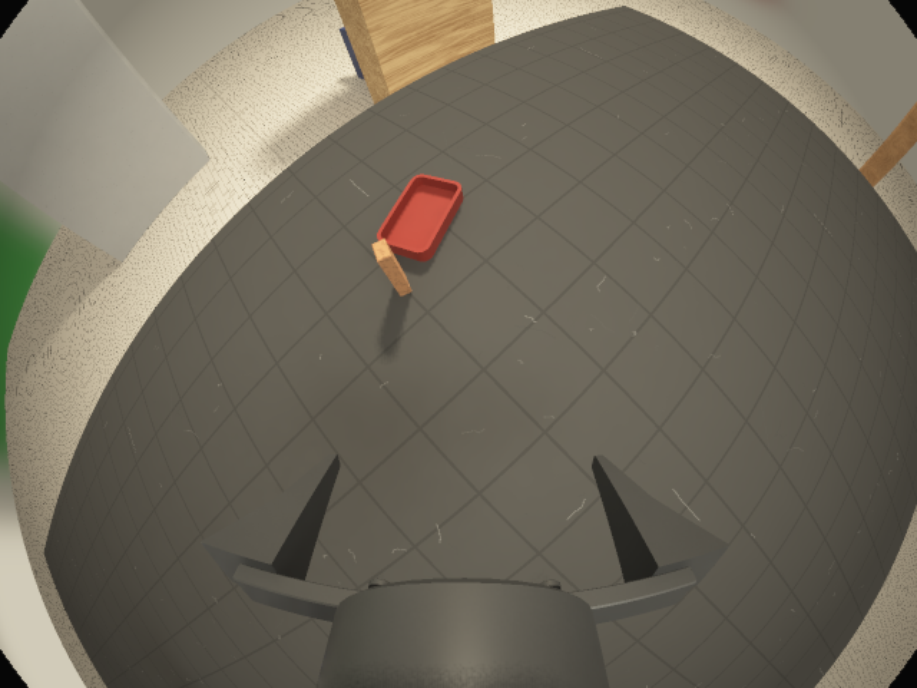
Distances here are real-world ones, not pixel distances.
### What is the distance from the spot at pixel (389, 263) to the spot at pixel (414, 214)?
About 8 cm.

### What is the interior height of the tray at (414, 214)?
About 1 cm.

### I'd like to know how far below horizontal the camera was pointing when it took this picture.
About 73 deg.

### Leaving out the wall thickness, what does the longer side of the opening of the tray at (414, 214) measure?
About 7 cm.

